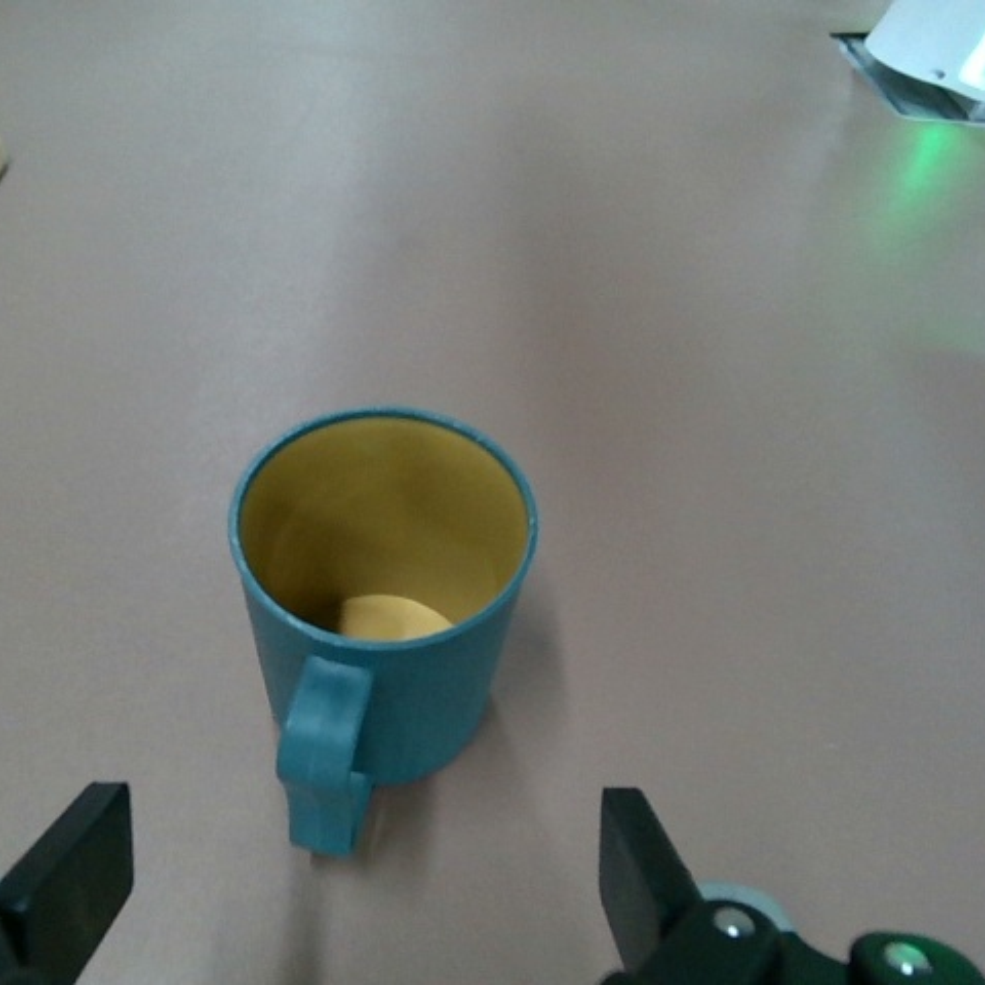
To tow the handle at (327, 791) further from the centre of the photo, which side of it should the rope be tied to, right or left? Answer: Left
Suppose a camera move to centre the handle is too small. Which side of centre will the handle still be on, right or left? Answer: Left
